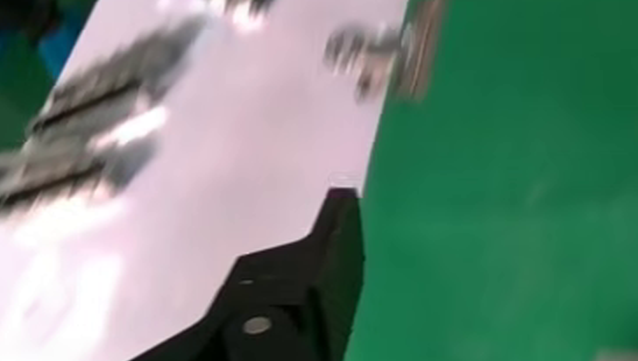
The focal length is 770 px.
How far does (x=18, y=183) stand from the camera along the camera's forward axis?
759mm

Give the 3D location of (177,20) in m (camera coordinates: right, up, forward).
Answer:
(-0.133, 0.158, 0.797)

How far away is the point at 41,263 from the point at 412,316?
1.526 ft

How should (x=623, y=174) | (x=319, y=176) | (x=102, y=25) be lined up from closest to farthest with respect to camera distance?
(x=623, y=174)
(x=319, y=176)
(x=102, y=25)

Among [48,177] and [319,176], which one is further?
[48,177]

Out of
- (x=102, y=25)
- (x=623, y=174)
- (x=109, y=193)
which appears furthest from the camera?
(x=102, y=25)

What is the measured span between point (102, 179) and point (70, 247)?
6.2 cm

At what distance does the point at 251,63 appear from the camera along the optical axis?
697mm

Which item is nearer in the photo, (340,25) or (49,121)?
(340,25)

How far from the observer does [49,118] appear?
0.788 metres

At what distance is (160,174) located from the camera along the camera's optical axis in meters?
0.682

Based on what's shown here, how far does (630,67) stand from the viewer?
1.097 ft

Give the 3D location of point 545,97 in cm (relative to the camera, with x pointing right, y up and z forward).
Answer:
(10.8, 4.0, 35.1)

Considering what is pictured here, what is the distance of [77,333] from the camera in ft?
2.077

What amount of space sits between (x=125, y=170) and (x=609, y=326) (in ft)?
1.700

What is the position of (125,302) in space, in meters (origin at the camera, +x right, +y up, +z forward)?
(-0.141, -0.092, 0.622)

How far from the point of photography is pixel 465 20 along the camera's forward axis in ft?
1.337

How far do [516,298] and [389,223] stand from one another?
0.259ft

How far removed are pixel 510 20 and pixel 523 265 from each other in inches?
5.72

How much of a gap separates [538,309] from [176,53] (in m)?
0.546

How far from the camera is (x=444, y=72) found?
395 mm

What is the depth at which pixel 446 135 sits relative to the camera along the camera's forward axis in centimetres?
37.2
